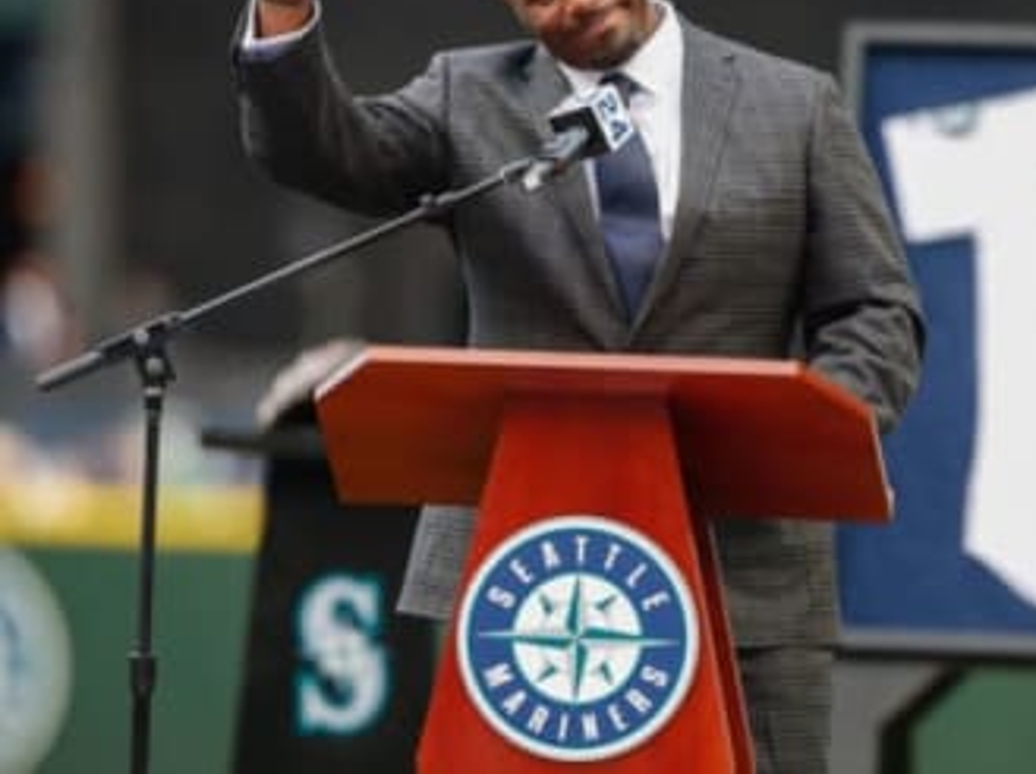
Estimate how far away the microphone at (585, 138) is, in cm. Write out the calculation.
Edge pixels: (520, 179), (635, 124)
True size parallel to the image plane ≈ 17.2 cm
Size in the image = √((635 − 520)² + (179 − 124)²) = 127 px
Focal length ≈ 9230 px
Depth = focal length × true size / size in the image = 9230 × 17.2 / 127 = 1250.0 cm
